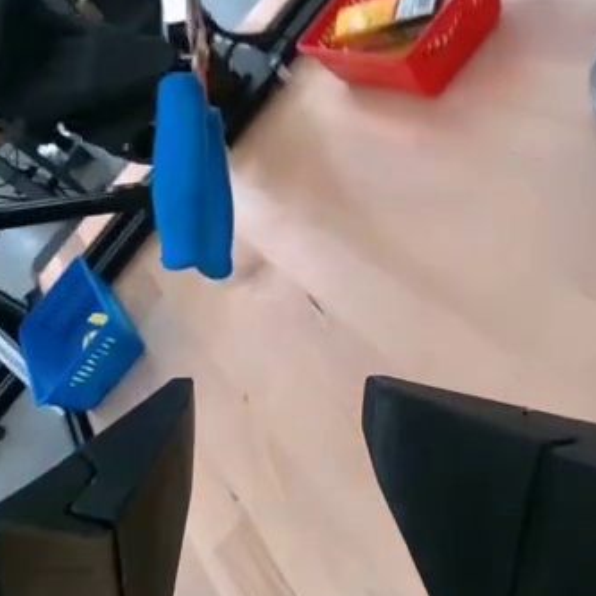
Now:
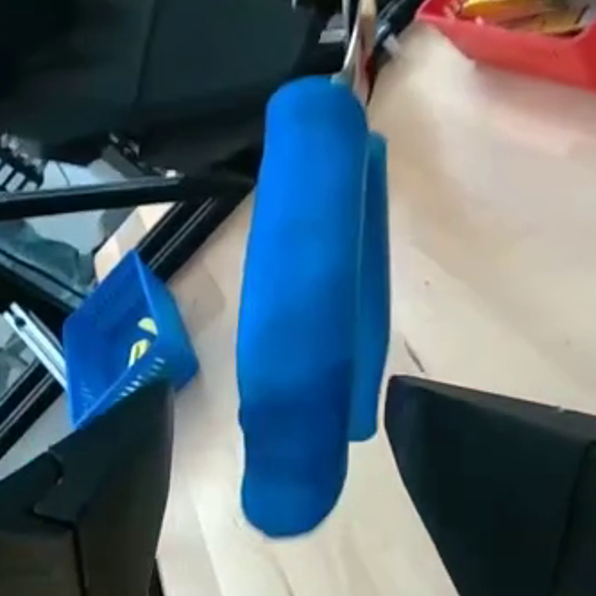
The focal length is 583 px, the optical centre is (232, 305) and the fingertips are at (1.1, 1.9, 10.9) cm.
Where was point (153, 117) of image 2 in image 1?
[97, 99]
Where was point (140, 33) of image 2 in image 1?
[89, 56]
